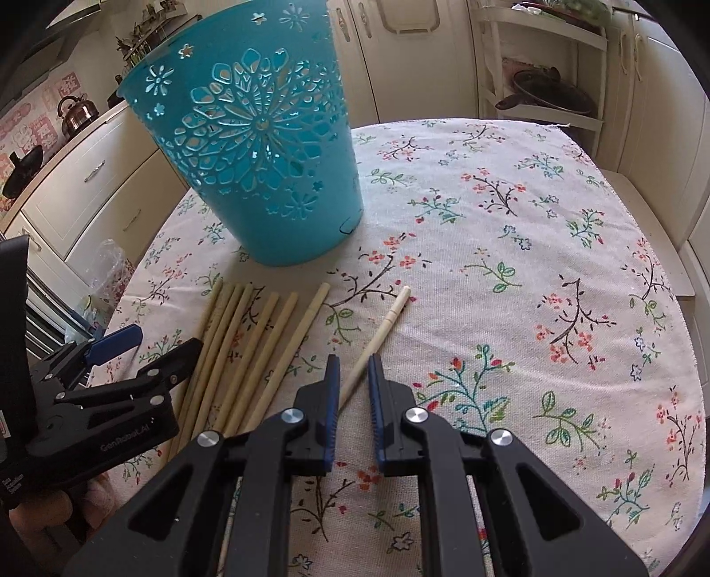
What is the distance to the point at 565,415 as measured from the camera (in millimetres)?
87

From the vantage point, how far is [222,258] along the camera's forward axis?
0.21m

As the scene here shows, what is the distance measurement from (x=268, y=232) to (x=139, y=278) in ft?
0.65

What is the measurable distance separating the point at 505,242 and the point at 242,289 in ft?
0.58

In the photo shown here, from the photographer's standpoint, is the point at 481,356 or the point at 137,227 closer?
the point at 481,356

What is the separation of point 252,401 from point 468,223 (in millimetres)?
172

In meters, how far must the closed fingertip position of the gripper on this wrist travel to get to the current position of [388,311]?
0.04

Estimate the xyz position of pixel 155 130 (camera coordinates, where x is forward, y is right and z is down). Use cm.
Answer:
(8.9, -9.8, -8.3)

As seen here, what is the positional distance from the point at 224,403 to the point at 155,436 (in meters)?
0.05

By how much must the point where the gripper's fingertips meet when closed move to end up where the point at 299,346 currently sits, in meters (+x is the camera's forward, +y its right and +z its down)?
(0.016, -0.031, -0.010)

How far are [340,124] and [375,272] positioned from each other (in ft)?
0.29

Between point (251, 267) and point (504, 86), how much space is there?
2.728ft

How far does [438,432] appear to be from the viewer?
67mm

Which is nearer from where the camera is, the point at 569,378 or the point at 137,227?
the point at 569,378

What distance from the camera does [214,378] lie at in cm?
14.2

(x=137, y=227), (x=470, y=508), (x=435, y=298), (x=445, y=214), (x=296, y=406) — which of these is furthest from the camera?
(x=137, y=227)

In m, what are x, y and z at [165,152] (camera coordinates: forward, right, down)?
(0.105, -0.102, -0.078)

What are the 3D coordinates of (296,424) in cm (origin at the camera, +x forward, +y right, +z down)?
(7.5, -1.7, 3.8)

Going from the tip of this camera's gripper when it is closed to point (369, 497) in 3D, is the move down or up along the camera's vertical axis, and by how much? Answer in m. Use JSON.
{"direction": "down", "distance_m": 0.048}

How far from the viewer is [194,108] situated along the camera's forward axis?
0.08 meters

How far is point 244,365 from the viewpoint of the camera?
0.471ft

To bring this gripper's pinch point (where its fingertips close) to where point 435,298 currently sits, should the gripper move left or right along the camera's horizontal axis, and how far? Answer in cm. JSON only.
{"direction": "right", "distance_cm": 4.2}

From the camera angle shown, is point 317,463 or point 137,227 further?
point 137,227

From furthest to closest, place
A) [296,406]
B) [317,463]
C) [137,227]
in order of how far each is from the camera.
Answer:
[137,227] → [296,406] → [317,463]

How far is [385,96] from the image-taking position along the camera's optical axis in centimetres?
76.6

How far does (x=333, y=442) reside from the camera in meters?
0.07

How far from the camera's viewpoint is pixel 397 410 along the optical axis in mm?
81
